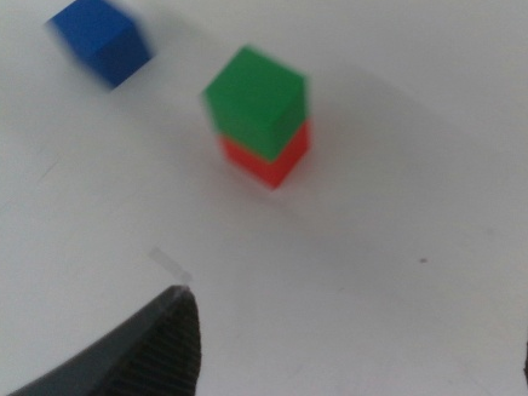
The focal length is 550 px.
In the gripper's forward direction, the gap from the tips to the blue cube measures 341 millimetres.
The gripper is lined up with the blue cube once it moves 193 millimetres to the left and 25 millimetres up.
